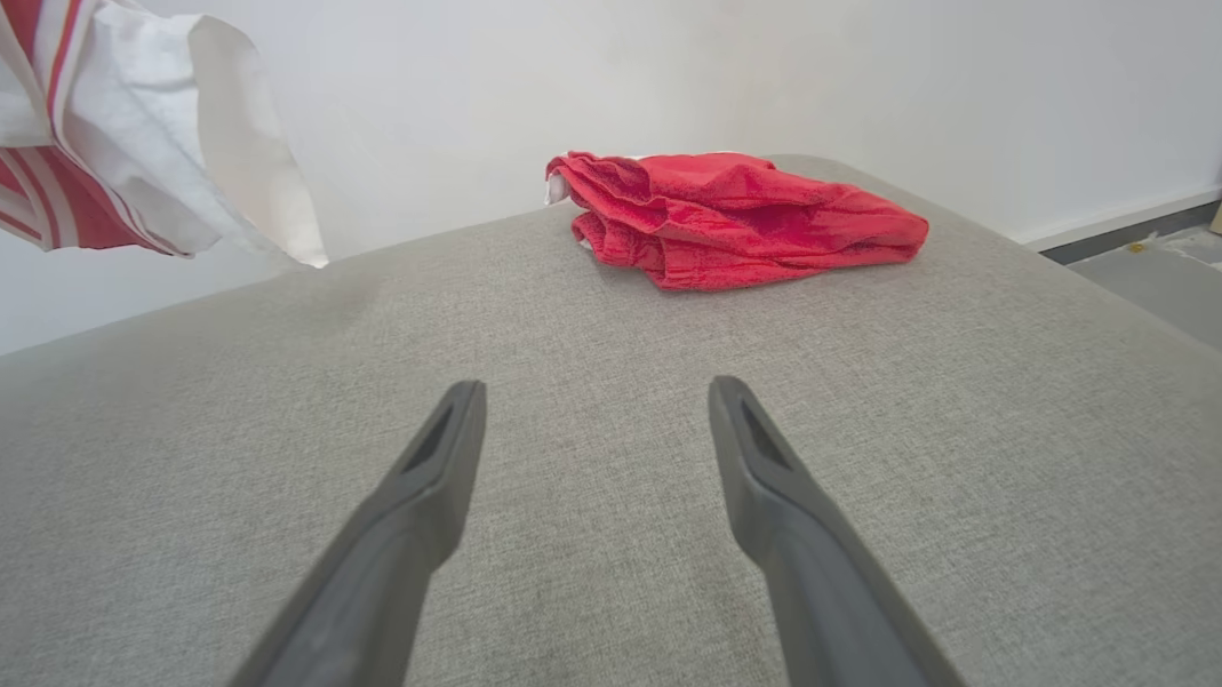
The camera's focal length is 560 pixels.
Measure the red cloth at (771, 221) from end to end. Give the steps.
Actual size ≈ 19.3 cm
Edge pixels: (572, 220), (927, 223)
Apparent size = √((927 − 572)² + (223 − 220)²) = 355 px
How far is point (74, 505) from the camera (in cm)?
22.6
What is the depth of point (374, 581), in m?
0.068
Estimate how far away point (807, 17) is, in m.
0.560
